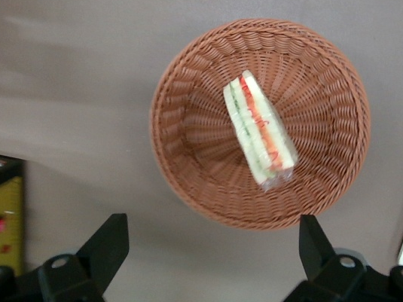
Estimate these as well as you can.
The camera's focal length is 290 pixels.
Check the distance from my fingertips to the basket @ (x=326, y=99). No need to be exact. 301 mm
